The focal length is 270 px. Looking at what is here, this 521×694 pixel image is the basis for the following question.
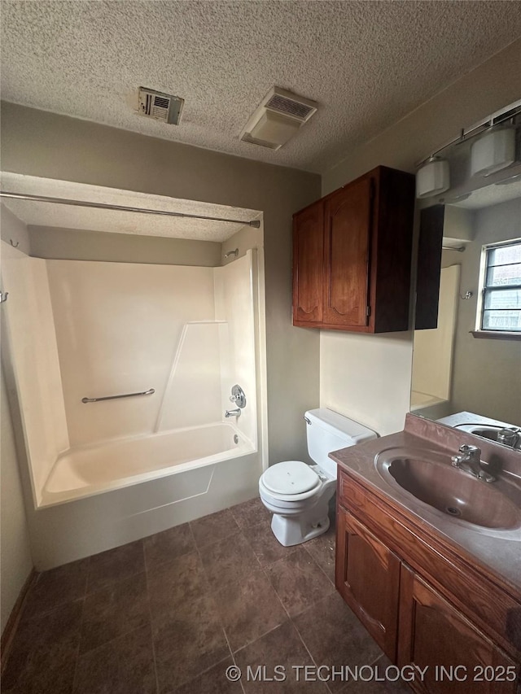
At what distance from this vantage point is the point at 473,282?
122 cm

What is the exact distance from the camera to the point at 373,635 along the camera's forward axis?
3.92ft

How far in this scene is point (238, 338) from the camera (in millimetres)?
2420

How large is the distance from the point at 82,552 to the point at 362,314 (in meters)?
2.21

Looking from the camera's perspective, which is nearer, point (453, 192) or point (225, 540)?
point (453, 192)

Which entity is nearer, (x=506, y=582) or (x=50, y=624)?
(x=506, y=582)

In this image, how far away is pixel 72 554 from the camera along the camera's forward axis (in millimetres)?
1664

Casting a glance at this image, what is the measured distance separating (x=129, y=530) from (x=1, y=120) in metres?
2.35

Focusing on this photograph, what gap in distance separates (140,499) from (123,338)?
4.54 feet

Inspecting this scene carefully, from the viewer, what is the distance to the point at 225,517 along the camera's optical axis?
1990 mm

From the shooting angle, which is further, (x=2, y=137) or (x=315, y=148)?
(x=315, y=148)

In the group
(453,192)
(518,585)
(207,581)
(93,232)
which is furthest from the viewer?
(93,232)

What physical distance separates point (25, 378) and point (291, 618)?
6.43 ft

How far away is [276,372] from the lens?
206cm

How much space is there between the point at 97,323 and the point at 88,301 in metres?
0.20

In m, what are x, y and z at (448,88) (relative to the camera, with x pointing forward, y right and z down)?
(1.23, 0.86, -1.17)

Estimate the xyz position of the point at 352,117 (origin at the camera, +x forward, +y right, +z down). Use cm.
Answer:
(143, 48, -121)

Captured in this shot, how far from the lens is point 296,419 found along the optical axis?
7.16 ft

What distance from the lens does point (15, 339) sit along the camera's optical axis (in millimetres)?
1524

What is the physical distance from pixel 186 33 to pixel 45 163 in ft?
3.00

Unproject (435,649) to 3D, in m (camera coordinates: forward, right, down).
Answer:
(0.90, 0.58, 1.01)

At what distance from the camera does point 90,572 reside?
1601mm

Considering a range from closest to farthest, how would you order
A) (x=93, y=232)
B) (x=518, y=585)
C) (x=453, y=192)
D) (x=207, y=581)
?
(x=518, y=585) < (x=453, y=192) < (x=207, y=581) < (x=93, y=232)
